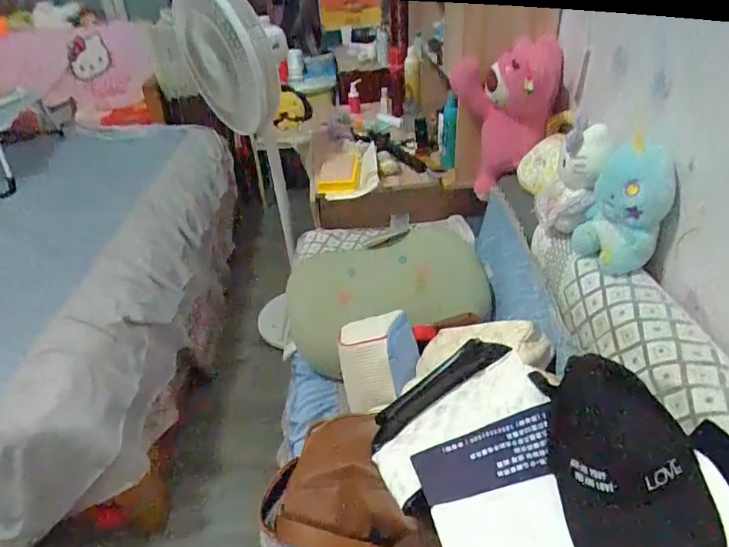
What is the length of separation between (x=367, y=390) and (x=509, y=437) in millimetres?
441

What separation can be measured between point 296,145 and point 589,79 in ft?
5.992

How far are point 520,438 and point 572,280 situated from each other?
0.362 meters

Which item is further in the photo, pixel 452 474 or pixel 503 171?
pixel 503 171

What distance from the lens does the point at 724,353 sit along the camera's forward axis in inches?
26.26

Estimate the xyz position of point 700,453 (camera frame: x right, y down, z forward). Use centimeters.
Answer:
(38.4, 20.5, 55.6)

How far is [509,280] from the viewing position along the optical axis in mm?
1159

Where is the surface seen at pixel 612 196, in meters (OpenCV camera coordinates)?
(0.417, -0.129, 0.820)

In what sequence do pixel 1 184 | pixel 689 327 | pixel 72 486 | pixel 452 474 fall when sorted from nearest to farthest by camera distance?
pixel 452 474 < pixel 689 327 < pixel 72 486 < pixel 1 184

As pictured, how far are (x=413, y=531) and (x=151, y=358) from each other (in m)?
0.921

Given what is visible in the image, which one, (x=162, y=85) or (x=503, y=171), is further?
(x=162, y=85)

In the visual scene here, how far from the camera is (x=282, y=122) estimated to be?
2.472 metres

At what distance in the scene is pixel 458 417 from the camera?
718 millimetres

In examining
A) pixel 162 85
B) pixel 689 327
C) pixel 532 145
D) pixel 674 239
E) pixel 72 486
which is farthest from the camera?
pixel 162 85

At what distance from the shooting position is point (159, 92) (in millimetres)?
2251

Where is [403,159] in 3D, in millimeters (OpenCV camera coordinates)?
(124, -365, 1553)

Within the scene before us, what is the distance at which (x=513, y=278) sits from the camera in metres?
1.136

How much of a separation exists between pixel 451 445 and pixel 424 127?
1.300m

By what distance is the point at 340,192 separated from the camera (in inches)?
50.99

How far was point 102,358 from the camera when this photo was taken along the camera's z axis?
3.467 feet

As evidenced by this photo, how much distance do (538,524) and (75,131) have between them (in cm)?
224.1

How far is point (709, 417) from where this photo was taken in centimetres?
59.2

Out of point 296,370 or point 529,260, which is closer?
point 529,260
